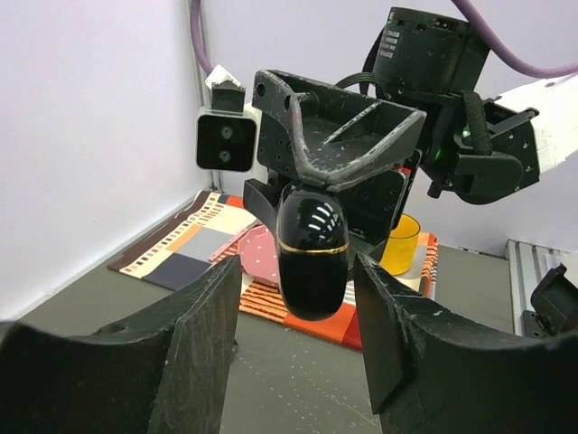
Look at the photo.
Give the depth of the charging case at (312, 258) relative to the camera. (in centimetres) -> Somewhere near 10.7cm.
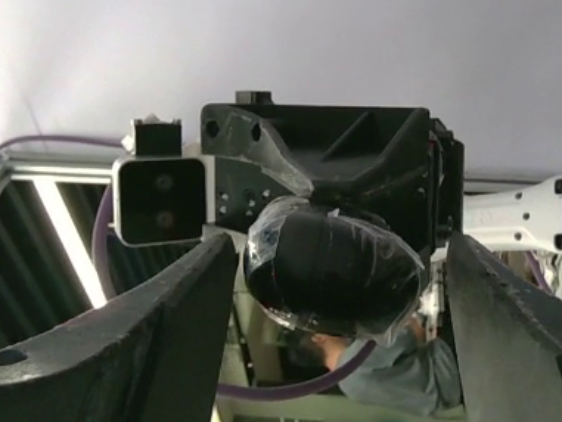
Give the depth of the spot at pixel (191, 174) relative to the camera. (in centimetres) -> Somewhere near 29.1cm.
